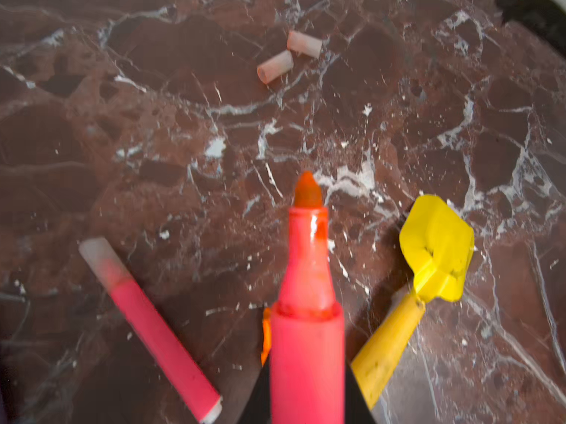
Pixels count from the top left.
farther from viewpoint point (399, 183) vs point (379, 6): point (379, 6)
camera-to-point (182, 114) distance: 9 inches
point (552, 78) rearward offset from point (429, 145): 2 inches
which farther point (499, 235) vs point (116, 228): point (499, 235)
